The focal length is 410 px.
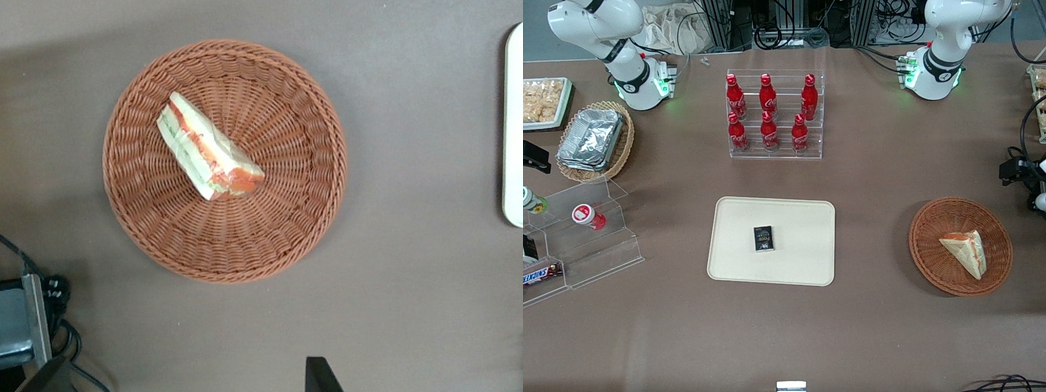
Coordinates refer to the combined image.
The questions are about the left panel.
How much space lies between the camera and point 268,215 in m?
0.543

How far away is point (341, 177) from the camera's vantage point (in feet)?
1.613

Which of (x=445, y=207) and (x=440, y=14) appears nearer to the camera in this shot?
(x=440, y=14)

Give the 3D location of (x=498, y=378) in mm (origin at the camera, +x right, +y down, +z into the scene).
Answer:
(348, 270, 612)

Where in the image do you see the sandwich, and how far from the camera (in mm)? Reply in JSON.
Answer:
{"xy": [206, 147], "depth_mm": 435}

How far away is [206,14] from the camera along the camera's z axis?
503mm

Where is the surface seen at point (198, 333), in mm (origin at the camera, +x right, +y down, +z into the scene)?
(-92, 200, 589)

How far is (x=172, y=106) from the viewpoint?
487 mm

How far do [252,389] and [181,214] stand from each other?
0.950ft

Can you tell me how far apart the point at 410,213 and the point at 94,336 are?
1.586ft

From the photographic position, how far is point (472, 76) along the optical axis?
525mm

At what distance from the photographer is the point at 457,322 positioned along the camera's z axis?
1.943ft

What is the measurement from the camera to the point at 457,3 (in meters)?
0.507

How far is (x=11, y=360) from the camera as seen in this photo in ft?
1.722

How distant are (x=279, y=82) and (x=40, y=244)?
395 millimetres

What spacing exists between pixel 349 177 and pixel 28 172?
43.0cm

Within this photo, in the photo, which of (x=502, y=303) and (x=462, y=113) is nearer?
(x=462, y=113)

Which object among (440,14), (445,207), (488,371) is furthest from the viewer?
(488,371)
